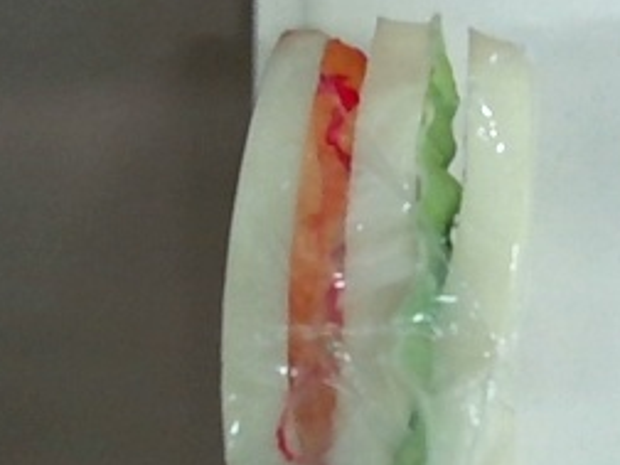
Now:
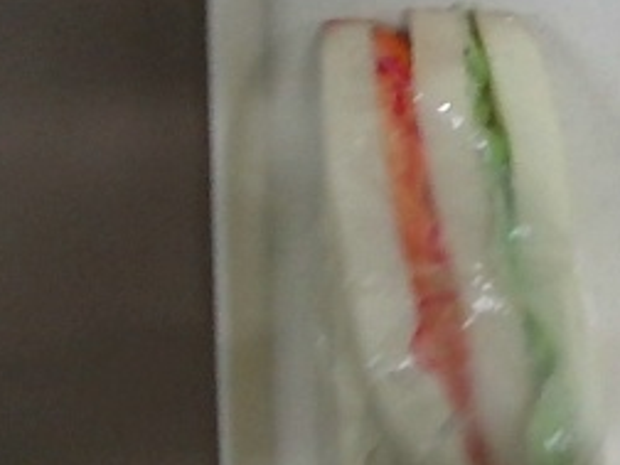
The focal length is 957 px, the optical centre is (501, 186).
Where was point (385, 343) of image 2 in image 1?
moved
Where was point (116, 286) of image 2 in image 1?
[163, 256]
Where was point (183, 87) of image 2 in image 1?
[227, 77]
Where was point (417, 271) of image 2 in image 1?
moved
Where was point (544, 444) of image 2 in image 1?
moved
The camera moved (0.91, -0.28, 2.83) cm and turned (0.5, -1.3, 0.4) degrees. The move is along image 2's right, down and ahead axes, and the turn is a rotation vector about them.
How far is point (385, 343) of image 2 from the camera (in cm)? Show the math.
Match in image 1: it moved, so can't triangulate
Depth by eye ≈ 16.0 cm
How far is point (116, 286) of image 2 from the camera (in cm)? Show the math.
Match in image 1: (163, 256)
Lens distortion: small
Corrected for the turn = (163, 256) rotated by (-0.5, 1.3, -0.4) degrees = (188, 266)
Parallax in x = 188 − 116 = 72 px
Pixels from centre = 188 − 501 = -313 px
Depth = (focal length × move right − pixels from centre × move ahead) ÷ parallax = (957 × 0.91 − (-313) × 2.83) ÷ 72 = (870.87 − (-885.79)) ÷ 72 = 1756.66 ÷ 72 = 24.4 cm
